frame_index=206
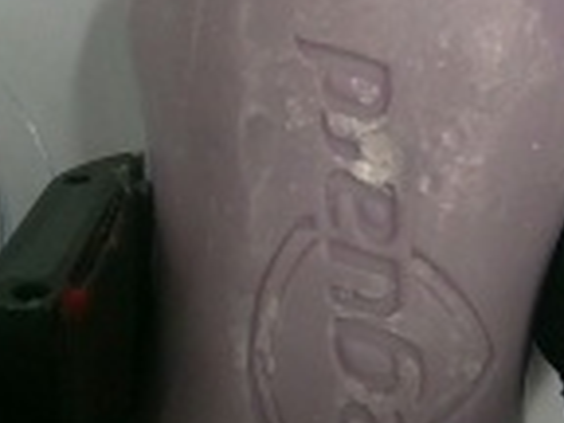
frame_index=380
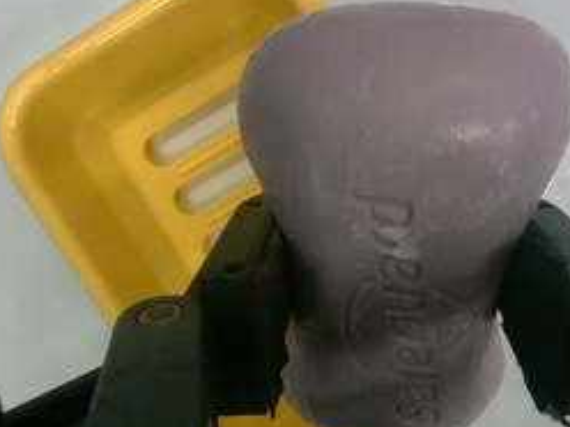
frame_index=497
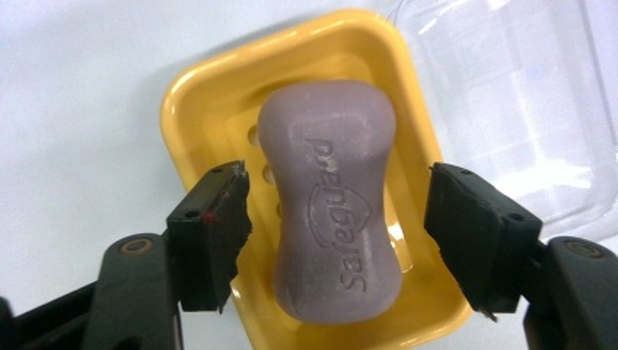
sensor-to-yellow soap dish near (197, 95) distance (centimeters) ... 12
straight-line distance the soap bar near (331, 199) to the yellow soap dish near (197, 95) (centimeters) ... 6
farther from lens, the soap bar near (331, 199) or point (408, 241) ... point (408, 241)
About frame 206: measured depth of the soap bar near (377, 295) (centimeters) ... 8
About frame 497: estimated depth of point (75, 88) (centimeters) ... 14
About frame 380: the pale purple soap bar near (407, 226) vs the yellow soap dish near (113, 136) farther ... yellow soap dish
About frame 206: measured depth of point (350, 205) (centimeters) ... 7
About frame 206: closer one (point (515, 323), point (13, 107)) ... point (515, 323)
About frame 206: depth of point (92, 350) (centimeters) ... 7
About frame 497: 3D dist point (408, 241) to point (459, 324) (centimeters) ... 4
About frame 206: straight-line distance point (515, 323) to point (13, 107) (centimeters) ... 7
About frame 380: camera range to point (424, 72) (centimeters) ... 7
